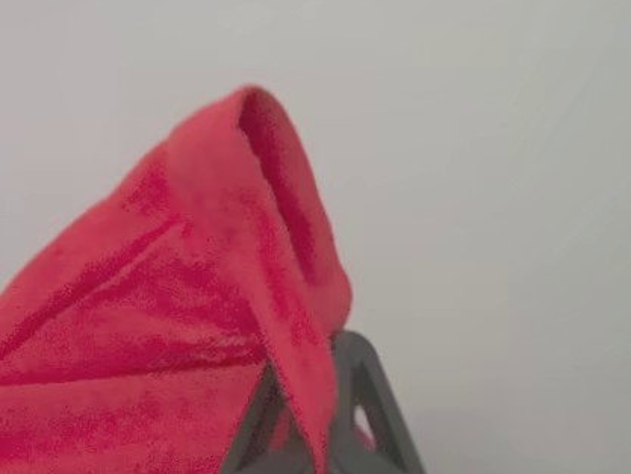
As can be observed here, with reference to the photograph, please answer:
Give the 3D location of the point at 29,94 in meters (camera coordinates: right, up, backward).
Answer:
(-0.097, 0.048, -0.253)

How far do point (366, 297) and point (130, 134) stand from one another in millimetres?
106

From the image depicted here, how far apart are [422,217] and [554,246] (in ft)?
0.17

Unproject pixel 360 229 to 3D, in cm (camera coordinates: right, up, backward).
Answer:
(1.7, 0.3, -27.5)

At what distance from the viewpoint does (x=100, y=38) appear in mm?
244

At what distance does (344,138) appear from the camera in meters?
0.26

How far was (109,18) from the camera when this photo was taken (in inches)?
9.48

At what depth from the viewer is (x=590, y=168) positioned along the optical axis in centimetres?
26.1

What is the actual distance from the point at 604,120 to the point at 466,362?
109 mm

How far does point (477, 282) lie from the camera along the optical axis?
0.933ft

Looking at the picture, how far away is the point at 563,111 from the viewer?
25.1cm

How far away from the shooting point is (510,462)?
1.078 ft

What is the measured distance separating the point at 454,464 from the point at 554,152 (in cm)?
14.8

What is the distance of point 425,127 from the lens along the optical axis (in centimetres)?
25.5

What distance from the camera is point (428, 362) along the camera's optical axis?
0.30 meters

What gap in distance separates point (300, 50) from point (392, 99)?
0.04 metres

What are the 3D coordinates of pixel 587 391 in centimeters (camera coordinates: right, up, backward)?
(11.2, -6.3, -30.9)
